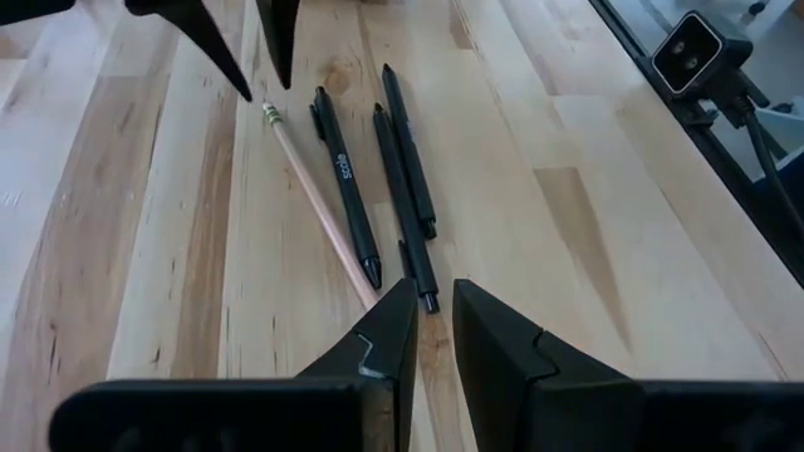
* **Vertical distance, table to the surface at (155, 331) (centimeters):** 0
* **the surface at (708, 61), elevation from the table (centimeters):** 4
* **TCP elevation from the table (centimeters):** 8
